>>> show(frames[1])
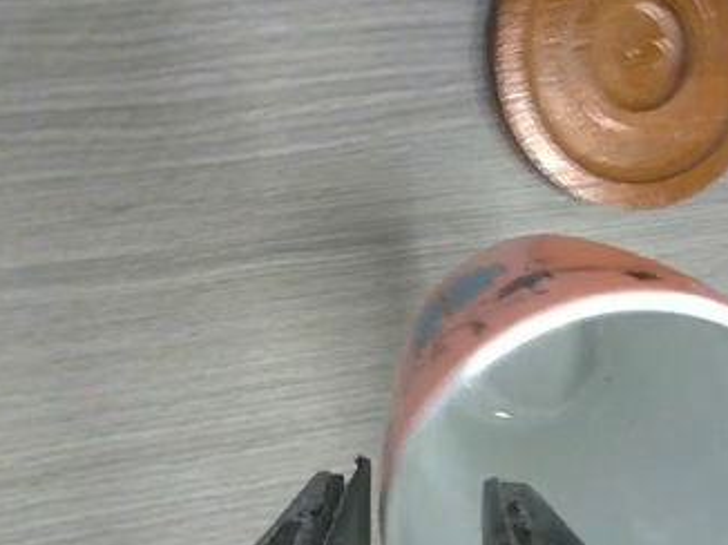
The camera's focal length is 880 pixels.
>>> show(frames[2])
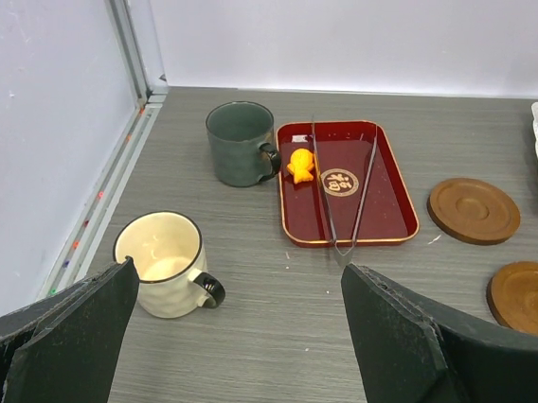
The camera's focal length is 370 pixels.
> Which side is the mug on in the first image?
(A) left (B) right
B
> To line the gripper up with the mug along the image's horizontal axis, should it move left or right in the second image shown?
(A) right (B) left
B
